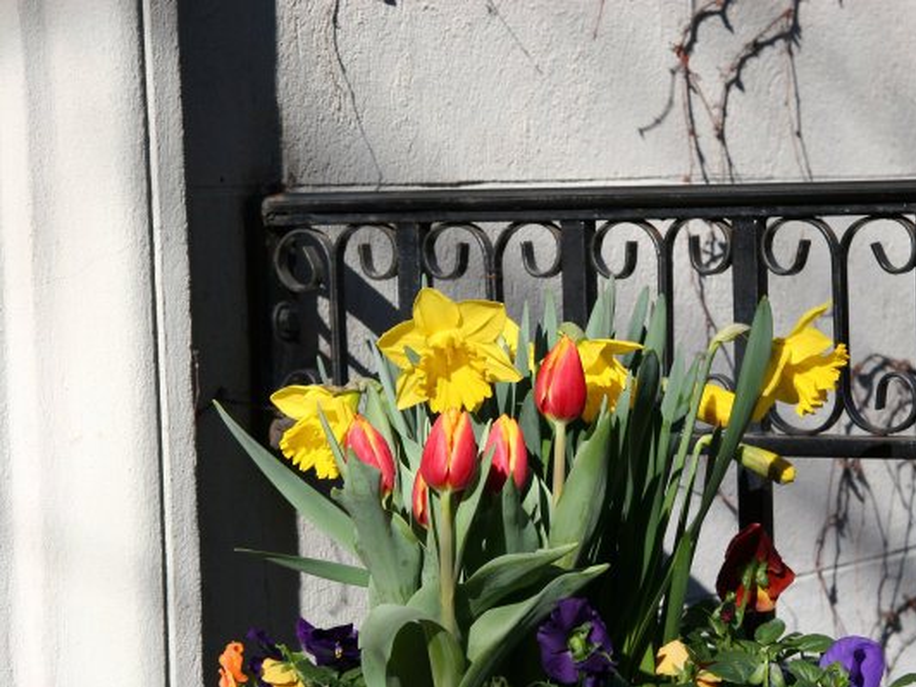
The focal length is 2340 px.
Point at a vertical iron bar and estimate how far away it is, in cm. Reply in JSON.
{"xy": [746, 310], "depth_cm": 181.4}
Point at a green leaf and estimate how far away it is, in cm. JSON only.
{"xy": [295, 488], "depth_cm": 150.8}
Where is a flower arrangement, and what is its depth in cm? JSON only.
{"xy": [548, 591], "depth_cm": 143.2}
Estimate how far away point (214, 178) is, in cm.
187.1
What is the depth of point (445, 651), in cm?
145.1
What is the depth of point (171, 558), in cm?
184.0
